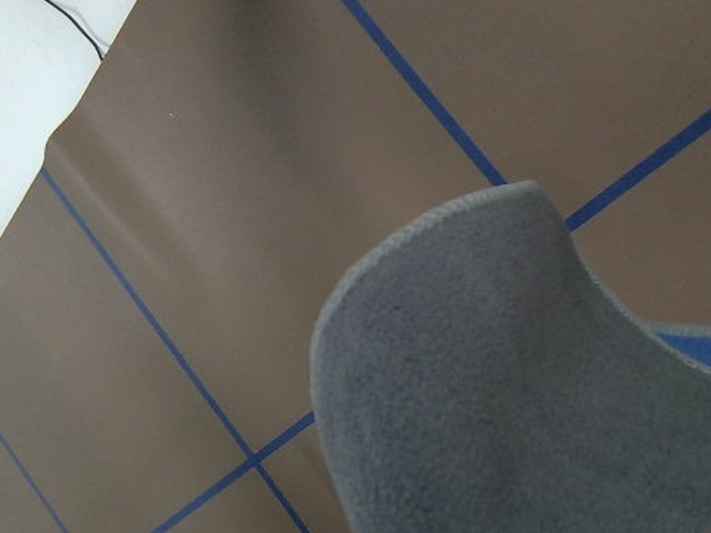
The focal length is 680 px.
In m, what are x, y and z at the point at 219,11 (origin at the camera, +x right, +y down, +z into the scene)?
(-0.117, -0.219, 0.596)

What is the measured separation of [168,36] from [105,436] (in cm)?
49.1

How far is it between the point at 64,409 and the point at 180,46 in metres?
0.50

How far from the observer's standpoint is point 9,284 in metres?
0.86

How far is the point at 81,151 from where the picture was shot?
28.73 inches

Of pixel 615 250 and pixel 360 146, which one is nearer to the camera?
pixel 615 250

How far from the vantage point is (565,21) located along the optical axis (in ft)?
1.50

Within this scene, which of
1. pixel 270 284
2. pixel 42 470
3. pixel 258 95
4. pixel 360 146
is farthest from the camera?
pixel 42 470

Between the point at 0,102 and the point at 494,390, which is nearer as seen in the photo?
the point at 494,390

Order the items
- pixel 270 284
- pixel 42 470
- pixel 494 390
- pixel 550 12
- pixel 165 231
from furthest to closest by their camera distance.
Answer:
pixel 42 470
pixel 165 231
pixel 270 284
pixel 550 12
pixel 494 390

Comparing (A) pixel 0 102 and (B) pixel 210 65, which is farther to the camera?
(A) pixel 0 102

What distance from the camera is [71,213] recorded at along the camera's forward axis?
2.509 ft

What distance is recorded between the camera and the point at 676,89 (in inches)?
17.07

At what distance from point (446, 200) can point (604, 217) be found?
12.0cm

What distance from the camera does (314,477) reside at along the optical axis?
0.68m

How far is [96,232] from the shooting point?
0.75 m

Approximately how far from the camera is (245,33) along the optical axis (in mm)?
588

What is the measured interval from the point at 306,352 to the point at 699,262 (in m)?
0.35

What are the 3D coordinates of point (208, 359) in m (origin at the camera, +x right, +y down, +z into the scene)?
(-0.154, 0.098, 0.716)

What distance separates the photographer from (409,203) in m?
0.55

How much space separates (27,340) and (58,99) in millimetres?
308

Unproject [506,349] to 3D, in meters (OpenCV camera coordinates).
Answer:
(0.051, 0.028, 0.227)

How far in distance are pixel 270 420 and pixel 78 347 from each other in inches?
11.15
